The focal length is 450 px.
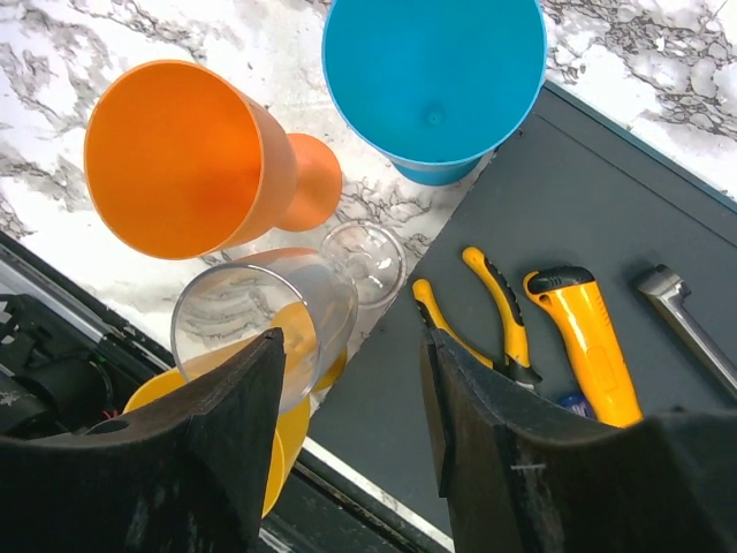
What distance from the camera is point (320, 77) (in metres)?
0.336

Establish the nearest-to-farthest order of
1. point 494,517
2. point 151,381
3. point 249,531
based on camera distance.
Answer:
point 494,517 → point 249,531 → point 151,381

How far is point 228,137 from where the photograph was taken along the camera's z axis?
264 millimetres

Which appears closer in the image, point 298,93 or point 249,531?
point 249,531

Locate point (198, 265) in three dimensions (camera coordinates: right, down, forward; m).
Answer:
(-0.145, -0.012, 0.375)

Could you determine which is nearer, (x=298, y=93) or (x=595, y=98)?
(x=595, y=98)

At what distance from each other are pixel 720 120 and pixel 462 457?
33.5 centimetres

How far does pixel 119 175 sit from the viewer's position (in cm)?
20.9

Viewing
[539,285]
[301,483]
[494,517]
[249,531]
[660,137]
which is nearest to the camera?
[494,517]

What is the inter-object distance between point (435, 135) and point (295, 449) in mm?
191

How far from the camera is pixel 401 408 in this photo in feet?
1.044

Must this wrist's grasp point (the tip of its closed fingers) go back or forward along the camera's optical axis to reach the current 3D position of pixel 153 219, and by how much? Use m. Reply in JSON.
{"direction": "forward", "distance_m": 0.070}

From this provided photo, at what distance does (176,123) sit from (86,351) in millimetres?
264

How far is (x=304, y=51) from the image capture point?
1.101ft

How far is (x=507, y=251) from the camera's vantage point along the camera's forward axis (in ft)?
0.951

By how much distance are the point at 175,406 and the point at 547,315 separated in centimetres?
25.2

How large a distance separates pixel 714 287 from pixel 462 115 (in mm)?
187

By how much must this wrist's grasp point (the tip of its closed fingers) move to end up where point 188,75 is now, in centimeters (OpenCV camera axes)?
(-7.3, -10.7, 4.4)

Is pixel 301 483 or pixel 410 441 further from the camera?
pixel 301 483

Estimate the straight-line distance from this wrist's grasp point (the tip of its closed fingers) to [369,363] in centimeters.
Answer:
17.3

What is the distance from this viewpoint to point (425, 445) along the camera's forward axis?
320 mm

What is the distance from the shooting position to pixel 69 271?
1.300ft

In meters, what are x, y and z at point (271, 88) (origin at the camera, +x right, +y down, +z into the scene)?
(-0.077, -0.146, 0.343)

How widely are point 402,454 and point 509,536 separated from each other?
27.5 centimetres

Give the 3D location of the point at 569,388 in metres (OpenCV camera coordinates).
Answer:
(0.129, 0.071, 0.293)

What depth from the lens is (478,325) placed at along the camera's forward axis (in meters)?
0.299

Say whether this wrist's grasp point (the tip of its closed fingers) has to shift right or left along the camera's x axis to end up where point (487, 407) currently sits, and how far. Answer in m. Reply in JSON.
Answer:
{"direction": "right", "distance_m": 0.027}
